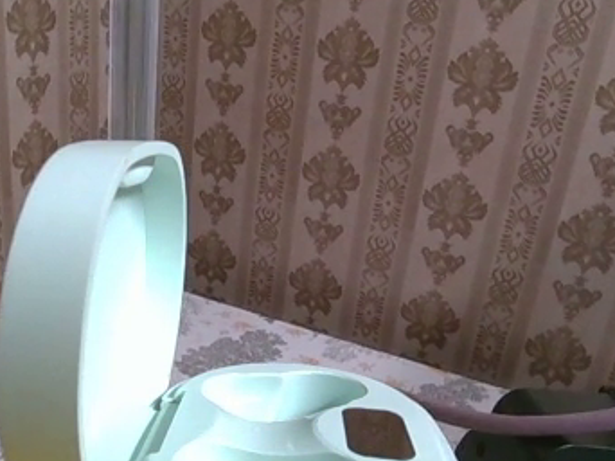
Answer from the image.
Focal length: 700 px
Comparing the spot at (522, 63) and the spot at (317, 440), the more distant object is the spot at (522, 63).
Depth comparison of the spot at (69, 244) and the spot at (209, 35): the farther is the spot at (209, 35).
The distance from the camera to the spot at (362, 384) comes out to 106 millimeters.
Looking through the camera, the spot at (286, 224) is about 831 millimeters away.
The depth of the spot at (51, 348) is 59 millimeters.
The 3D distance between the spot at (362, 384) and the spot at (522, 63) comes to 640 millimeters.
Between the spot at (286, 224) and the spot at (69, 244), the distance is 771 millimeters.
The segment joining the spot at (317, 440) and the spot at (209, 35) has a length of 764 millimeters.
